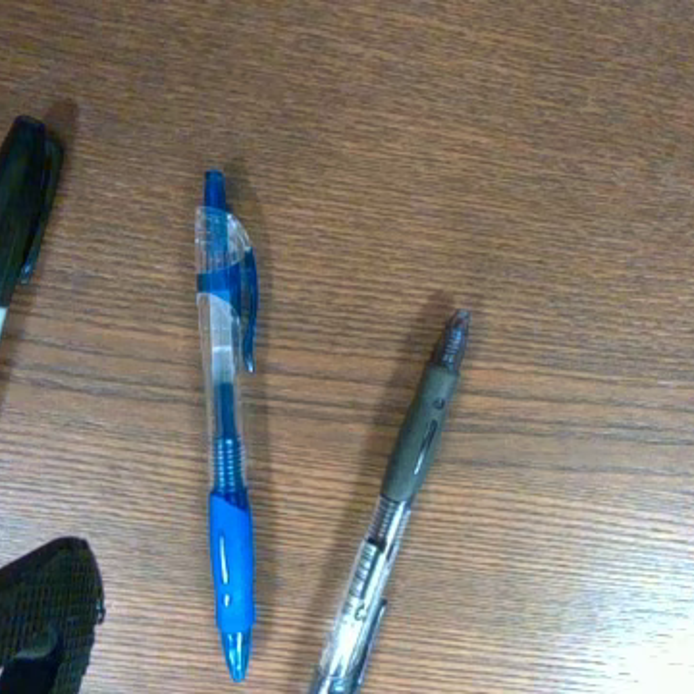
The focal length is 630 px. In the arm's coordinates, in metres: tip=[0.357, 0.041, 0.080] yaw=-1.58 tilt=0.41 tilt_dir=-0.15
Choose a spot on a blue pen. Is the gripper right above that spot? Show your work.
Blue pen: pixel (228, 295)
Spot straight below the gripper: (391, 452)
Gap right in the image ≈ -0.045 m
Gap up in the image ≈ 0.044 m
Image right, in the arm's axes = (cos(yaw), sin(yaw)) = (cos(-1.58), sin(-1.58)) = (-0.009, -1.000)
Image up, in the arm's axes = (-sin(yaw), cos(yaw)) = (1.000, -0.009)
Move = gap right * image right + gap up * image up = -0.045 * (-0.009, -1.000) + 0.044 * (1.000, -0.009) = (0.044, 0.045) m
Target = tip + move = (0.357, 0.041) + (0.044, 0.045) = (0.401, 0.086) m
Distance to move = sqrt(0.044^2 + 0.045^2) = 0.063 m
Lined up (within 0.02 m)? 0.063 >= 0.02, so no
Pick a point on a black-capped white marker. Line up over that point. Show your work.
Black-capped white marker: pixel (18, 193)
Spot straight below the gripper: (391, 452)
Gap right in the image ≈ -0.098 m
Gap up in the image ≈ 0.070 m
Image right, in the arm's axes = (cos(yaw), sin(yaw)) = (cos(-1.58), sin(-1.58)) = (-0.009, -1.000)
Image up, in the arm's axes = (-sin(yaw), cos(yaw)) = (1.000, -0.009)
Move = gap right * image right + gap up * image up = -0.098 * (-0.009, -1.000) + 0.070 * (1.000, -0.009) = (0.071, 0.097) m
Target = tip + move = (0.357, 0.041) + (0.071, 0.097) = (0.428, 0.138) m
Distance to move = sqrt(0.071^2 + 0.097^2) = 0.120 m
Lined up before the move (within 0.02 m)? 0.120 >= 0.02, so no
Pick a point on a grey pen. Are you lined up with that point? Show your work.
Grey pen: pixel (353, 637)
Spot straight below the gripper: (391, 452)
Gap right in the image ≈ -0.012 m
Gap up in the image ≈ -0.053 m
Image right, in the arm's axes = (cos(yaw), sin(yaw)) = (cos(-1.58), sin(-1.58)) = (-0.009, -1.000)
Image up, in the arm's axes = (-sin(yaw), cos(yaw)) = (1.000, -0.009)
Move = gap right * image right + gap up * image up = -0.012 * (-0.009, -1.000) + (-0.053) * (1.000, -0.009) = (-0.053, 0.012) m
Target = tip + move = (0.357, 0.041) + (-0.053, 0.012) = (0.304, 0.053) m
Distance to move = sqrt((-0.053)^2 + 0.012^2) = 0.054 m
Lined up (within 0.02 m)? 0.054 >= 0.02, so no
